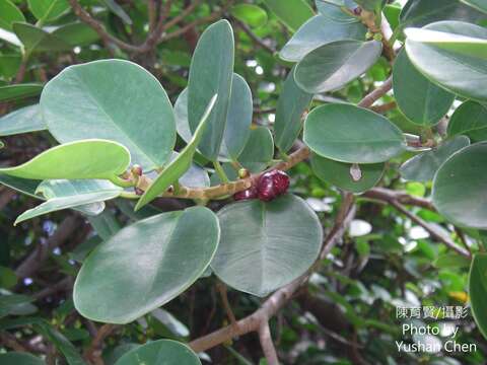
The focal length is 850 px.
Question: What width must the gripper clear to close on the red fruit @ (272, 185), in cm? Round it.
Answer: 1 centimetre

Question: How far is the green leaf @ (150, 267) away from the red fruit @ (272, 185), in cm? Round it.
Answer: 6 centimetres

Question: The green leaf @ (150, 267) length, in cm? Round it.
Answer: 5 centimetres

